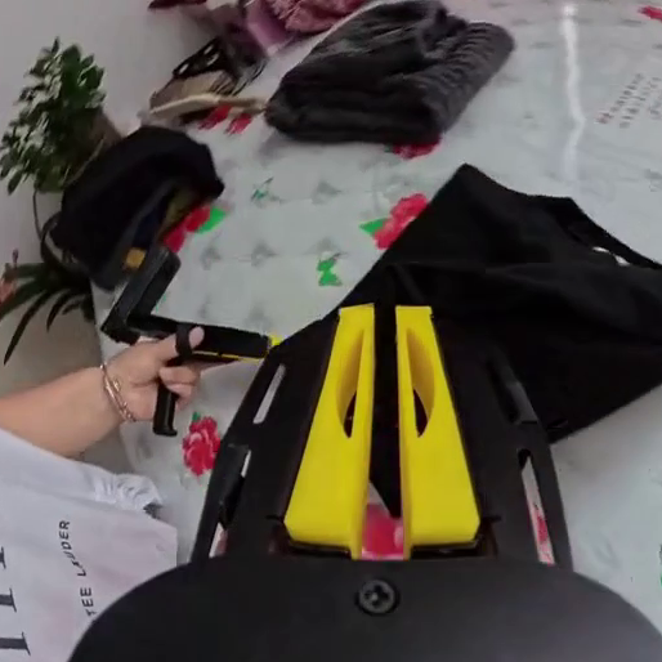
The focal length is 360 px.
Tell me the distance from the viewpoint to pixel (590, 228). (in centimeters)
Around 33.6 centimeters.

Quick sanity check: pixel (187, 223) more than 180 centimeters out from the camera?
nope

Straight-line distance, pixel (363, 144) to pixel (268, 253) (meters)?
Around 0.244 meters.

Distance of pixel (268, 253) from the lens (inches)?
22.5 inches, roughly.

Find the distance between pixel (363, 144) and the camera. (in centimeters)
About 56.8 centimeters from the camera.

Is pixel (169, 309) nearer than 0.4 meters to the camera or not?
nope

